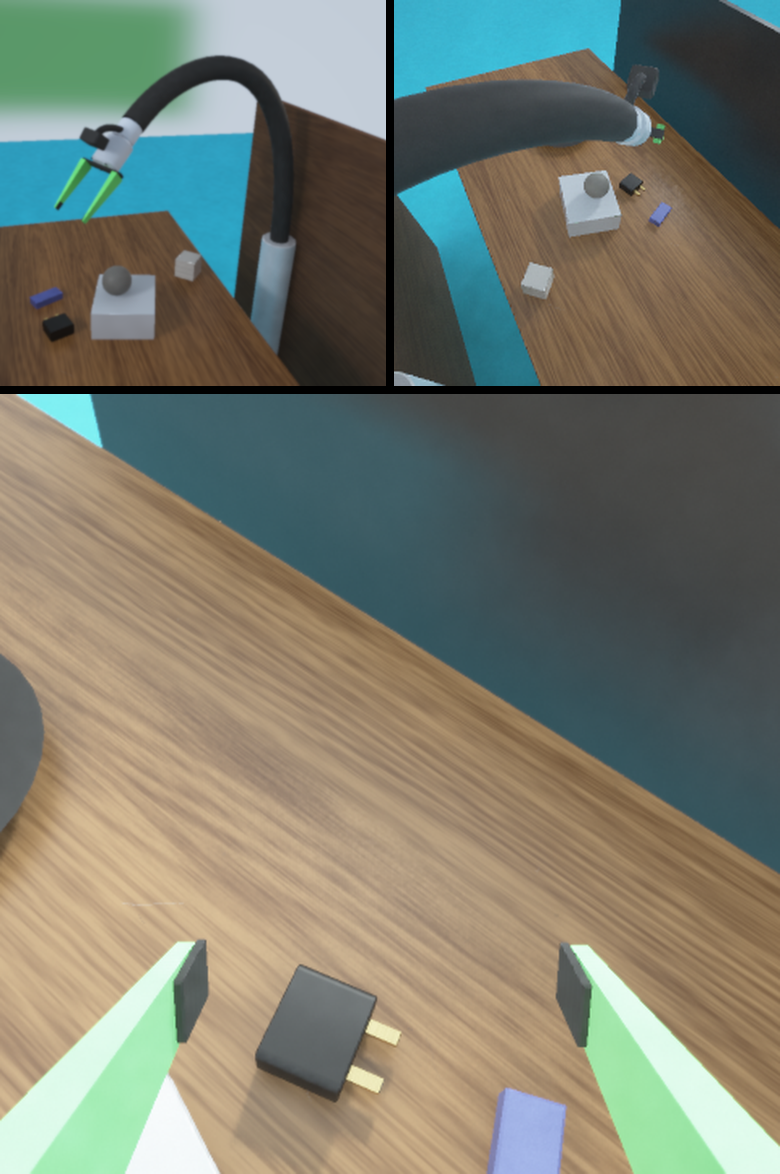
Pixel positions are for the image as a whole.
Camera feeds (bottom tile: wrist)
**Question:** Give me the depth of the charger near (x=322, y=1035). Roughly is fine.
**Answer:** I'd say 12 inches.

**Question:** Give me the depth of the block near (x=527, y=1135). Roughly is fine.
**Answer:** I'd say 12 inches.

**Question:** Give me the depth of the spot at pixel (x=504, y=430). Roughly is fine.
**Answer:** I'd say 20 inches.

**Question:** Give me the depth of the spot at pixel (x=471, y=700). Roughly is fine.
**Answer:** I'd say 18 inches.

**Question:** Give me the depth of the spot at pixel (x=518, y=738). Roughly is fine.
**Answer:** I'd say 18 inches.

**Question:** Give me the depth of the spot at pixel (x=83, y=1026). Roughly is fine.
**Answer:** I'd say 13 inches.

